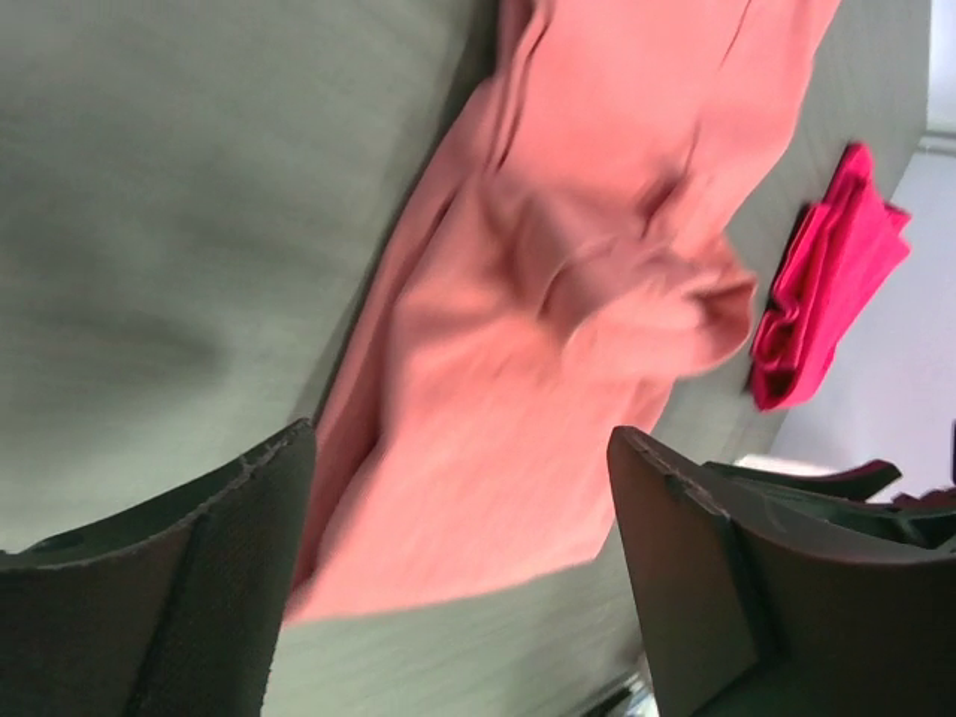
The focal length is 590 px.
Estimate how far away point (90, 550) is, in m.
0.069
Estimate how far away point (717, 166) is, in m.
0.271
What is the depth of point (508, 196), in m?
0.179
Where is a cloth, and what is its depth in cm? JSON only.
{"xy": [847, 245], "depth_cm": 49.7}
